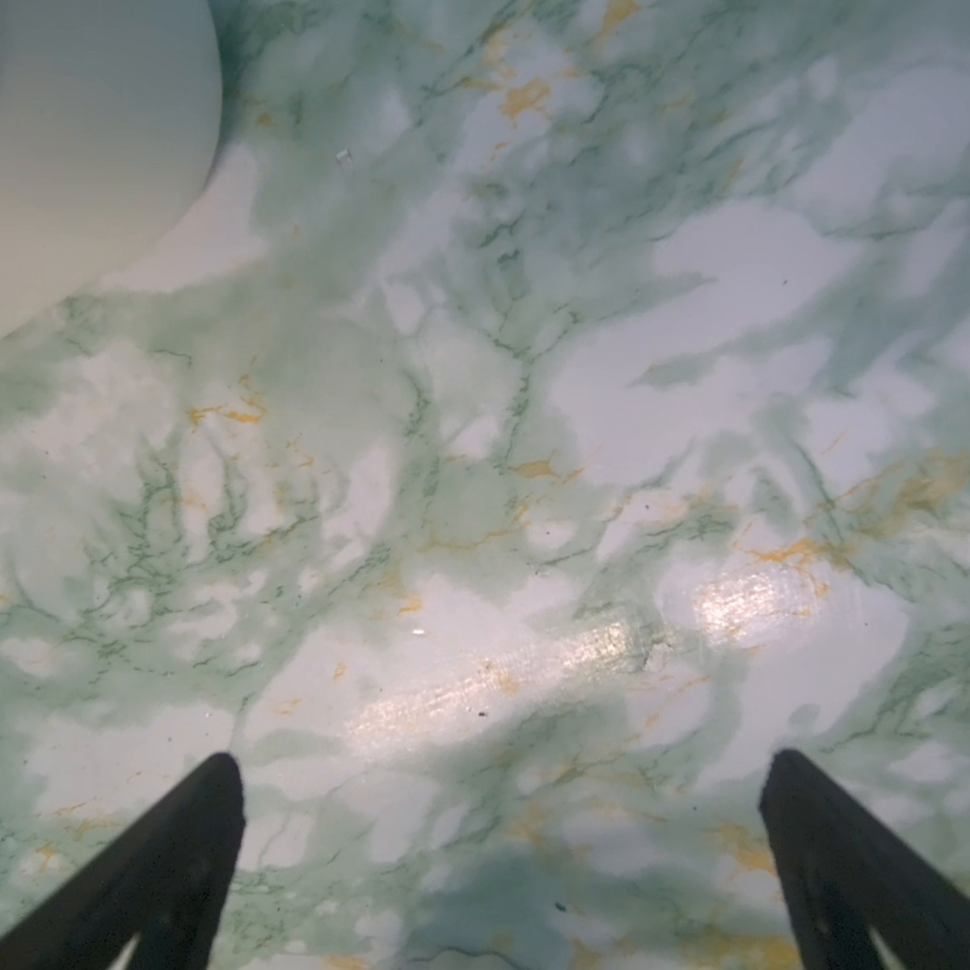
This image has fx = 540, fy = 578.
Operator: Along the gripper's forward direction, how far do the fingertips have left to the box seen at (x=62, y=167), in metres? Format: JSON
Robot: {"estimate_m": 0.058}
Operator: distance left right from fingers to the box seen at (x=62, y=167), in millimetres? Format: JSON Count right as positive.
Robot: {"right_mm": -85}
